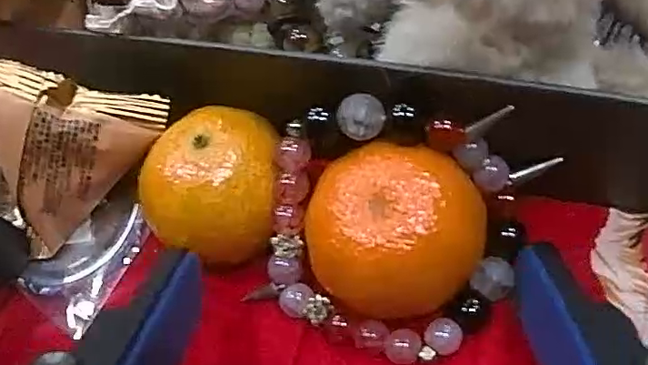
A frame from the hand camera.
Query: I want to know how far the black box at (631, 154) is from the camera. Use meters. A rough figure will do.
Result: 0.11 m.
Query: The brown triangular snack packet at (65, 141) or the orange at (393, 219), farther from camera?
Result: The brown triangular snack packet.
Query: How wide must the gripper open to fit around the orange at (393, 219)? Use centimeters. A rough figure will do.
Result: 4 cm.
